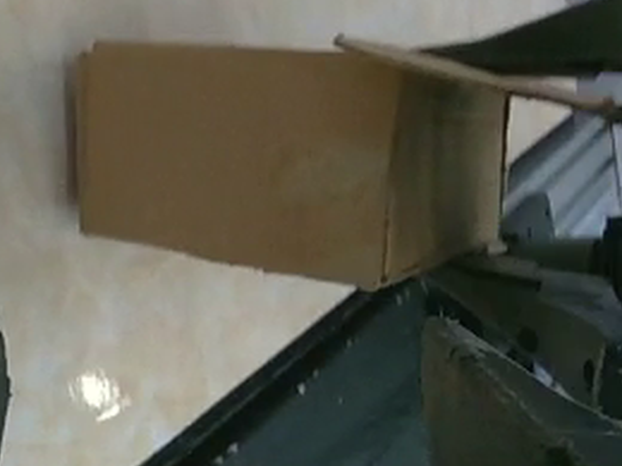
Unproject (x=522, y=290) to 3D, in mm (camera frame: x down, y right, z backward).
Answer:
(16, 58, -266)

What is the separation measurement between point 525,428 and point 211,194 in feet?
0.57

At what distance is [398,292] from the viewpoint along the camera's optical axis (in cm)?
49.7

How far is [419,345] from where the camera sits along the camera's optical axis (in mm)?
511

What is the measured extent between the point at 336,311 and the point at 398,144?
0.699 ft

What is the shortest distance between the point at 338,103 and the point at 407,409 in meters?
0.28

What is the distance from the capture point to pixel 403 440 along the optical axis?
48.6cm

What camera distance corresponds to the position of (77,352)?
0.30m

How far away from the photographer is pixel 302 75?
9.82 inches

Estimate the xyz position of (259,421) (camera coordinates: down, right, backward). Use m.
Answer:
(0.078, -0.022, -0.385)

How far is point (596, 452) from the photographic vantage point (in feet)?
0.31

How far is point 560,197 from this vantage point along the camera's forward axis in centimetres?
73.1

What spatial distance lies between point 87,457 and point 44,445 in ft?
0.07

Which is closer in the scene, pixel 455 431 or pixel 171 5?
pixel 455 431

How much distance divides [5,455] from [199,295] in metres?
0.10

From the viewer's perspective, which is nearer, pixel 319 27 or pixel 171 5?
pixel 171 5

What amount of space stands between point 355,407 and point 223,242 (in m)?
0.20

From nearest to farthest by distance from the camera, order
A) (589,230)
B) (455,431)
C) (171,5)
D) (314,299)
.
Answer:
(455,431) → (171,5) → (314,299) → (589,230)

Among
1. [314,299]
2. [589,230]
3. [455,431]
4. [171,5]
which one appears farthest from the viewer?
[589,230]

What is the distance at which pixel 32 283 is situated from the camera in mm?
283

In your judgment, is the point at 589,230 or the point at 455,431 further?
the point at 589,230

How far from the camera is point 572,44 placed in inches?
9.91

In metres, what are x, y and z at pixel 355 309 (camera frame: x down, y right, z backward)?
(0.037, 0.021, -0.462)
